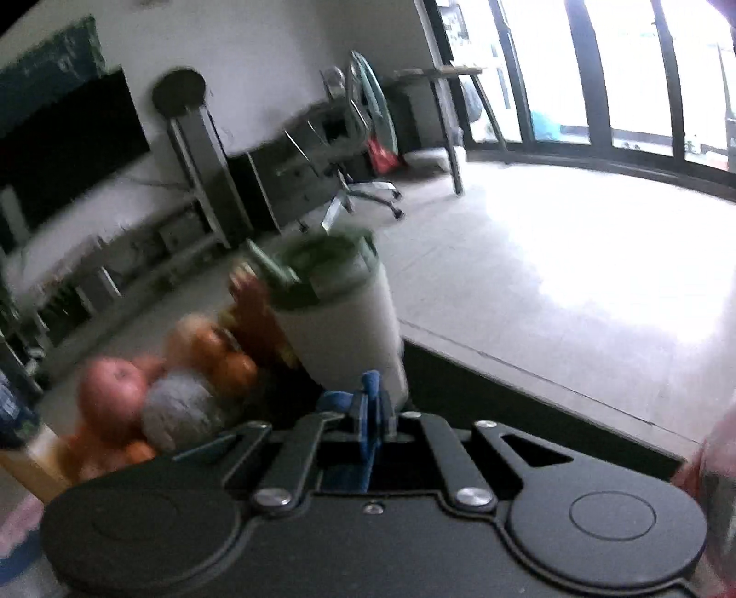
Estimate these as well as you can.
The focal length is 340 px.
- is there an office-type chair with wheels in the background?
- Yes, there's a wheeled chair near the back wall.
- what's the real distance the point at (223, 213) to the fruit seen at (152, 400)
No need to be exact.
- Around 1967 mm
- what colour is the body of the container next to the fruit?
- white or off-white
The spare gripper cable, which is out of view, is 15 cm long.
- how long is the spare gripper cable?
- The spare gripper cable is 15 cm long.
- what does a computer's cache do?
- It keeps recently or often used data close by so it can be accessed faster.
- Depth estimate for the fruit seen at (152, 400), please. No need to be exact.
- Around 263 mm
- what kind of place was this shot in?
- It looks like an indoor living space with a pale floor and big glass doors.
